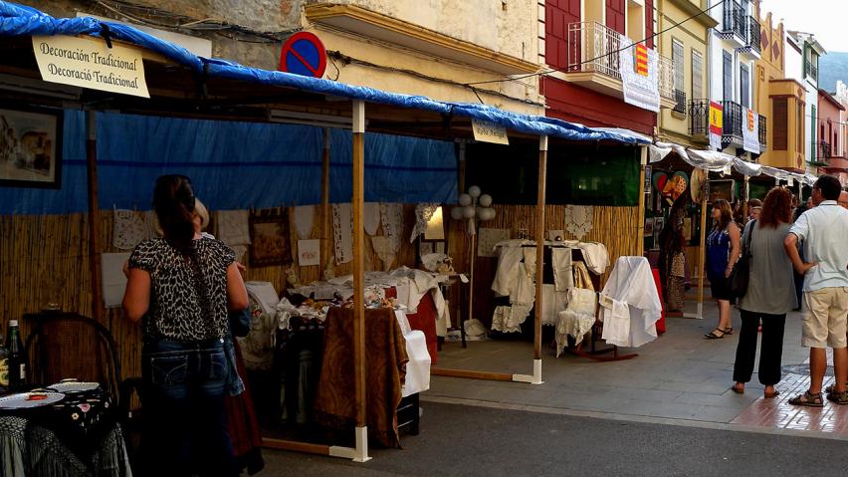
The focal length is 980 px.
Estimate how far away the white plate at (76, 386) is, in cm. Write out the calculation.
Opposite edges: (46, 388), (99, 383)
True size ≈ 27.4 cm
Apparent size = √((99 − 46)² + (388 − 383)²) = 53 px
Depth = focal length × true size / apparent size = 980 × 27.4 / 53 = 506.6 cm
